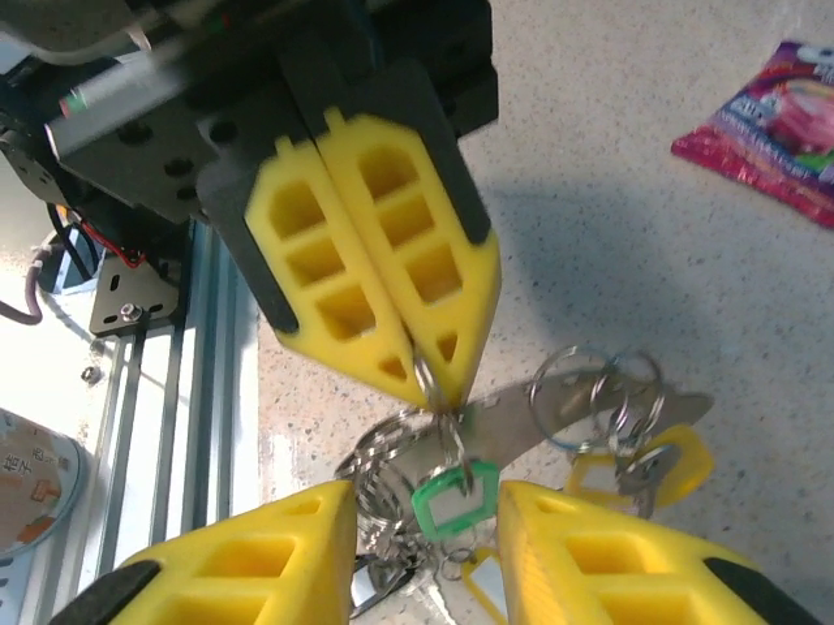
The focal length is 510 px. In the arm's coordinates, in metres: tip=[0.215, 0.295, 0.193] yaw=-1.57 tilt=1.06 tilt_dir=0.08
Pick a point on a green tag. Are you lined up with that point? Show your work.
Green tag: at (445, 511)
Spot straight below the gripper: (442, 534)
Error right in the image ≈ 0.001 m
Error up in the image ≈ 0.005 m
Image right, in the arm's axes = (cos(yaw), sin(yaw)) = (cos(-1.57), sin(-1.57)) = (0.001, -1.000)
Image up, in the arm's axes = (-sin(yaw), cos(yaw)) = (1.000, 0.001)
Move = error right * image right + error up * image up = 0.001 * (0.001, -1.000) + 0.005 * (1.000, 0.001) = (0.005, -0.001) m
Target = tip + move = (0.215, 0.295) + (0.005, -0.001) = (0.220, 0.294) m
Length of the move = sqrt(0.005^2 + (-0.001)^2) = 0.005 m
Lined up (within 0.02 m)? 0.005 < 0.02, so yes
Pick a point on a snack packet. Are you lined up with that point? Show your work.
Snack packet: at (769, 139)
Spot straight below the gripper: (442, 534)
Error right in the image ≈ 0.213 m
Error up in the image ≈ 0.264 m
Image right, in the arm's axes = (cos(yaw), sin(yaw)) = (cos(-1.57), sin(-1.57)) = (0.001, -1.000)
Image up, in the arm's axes = (-sin(yaw), cos(yaw)) = (1.000, 0.001)
Move = error right * image right + error up * image up = 0.213 * (0.001, -1.000) + 0.264 * (1.000, 0.001) = (0.264, -0.213) m
Target = tip + move = (0.215, 0.295) + (0.264, -0.213) = (0.479, 0.082) m
Length of the move = sqrt(0.264^2 + (-0.213)^2) = 0.339 m
Lined up (within 0.02 m)? 0.339 >= 0.02, so no
